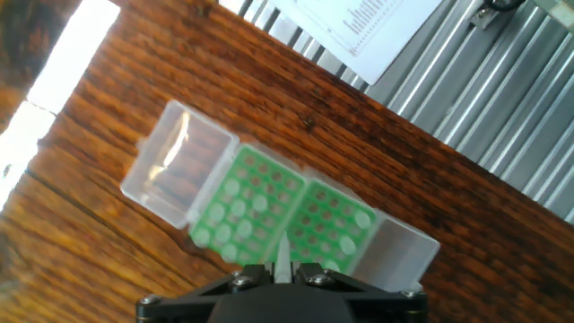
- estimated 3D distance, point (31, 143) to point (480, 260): 674 millimetres
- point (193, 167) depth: 584 millimetres
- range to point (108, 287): 609 millimetres
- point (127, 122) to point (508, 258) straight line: 590 millimetres
